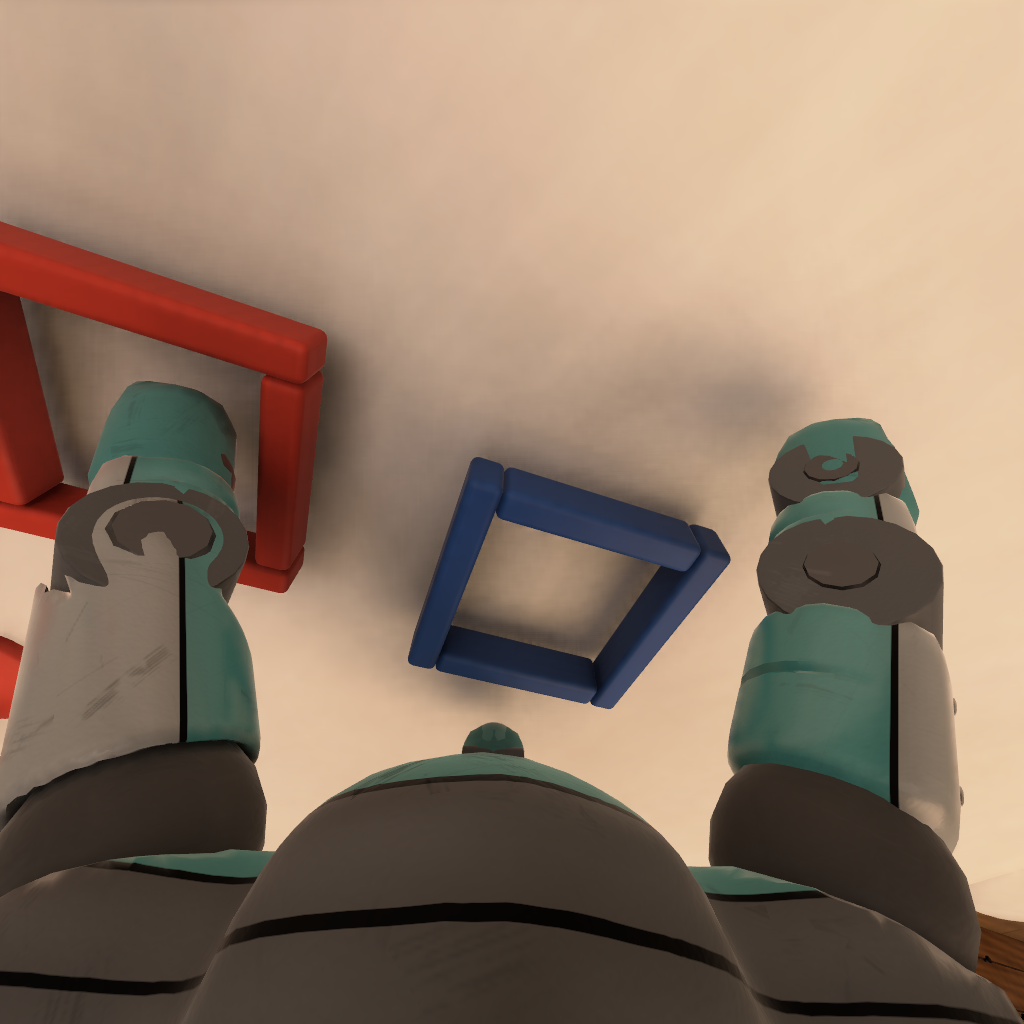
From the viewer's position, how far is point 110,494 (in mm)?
67

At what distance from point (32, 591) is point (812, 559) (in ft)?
0.75

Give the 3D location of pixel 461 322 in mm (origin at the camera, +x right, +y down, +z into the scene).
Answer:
(-12, -44, 106)

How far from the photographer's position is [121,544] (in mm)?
62

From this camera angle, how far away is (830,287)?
0.10 metres

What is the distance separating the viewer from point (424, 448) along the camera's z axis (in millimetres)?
124

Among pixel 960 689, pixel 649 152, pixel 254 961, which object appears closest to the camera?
pixel 254 961

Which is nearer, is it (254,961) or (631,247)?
(254,961)

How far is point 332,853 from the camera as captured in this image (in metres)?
0.03

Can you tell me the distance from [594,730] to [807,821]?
6.44 inches

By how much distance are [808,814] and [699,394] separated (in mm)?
92

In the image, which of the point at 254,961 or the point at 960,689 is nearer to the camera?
the point at 254,961

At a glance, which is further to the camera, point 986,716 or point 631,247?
point 986,716

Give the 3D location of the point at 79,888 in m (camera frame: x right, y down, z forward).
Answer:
(-0.036, 0.032, 0.038)

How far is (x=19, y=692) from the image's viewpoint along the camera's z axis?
0.172 ft

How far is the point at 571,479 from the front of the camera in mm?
129

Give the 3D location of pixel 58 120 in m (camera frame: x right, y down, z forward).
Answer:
(-0.086, -0.074, 0.086)

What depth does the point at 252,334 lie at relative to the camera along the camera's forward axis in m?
0.09

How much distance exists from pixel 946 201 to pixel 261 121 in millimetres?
135

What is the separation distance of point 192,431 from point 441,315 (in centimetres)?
5.7

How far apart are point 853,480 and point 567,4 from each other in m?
0.10

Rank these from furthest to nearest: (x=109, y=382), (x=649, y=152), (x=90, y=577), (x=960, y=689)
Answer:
(x=960, y=689) → (x=109, y=382) → (x=649, y=152) → (x=90, y=577)

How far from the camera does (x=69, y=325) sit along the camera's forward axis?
107 millimetres
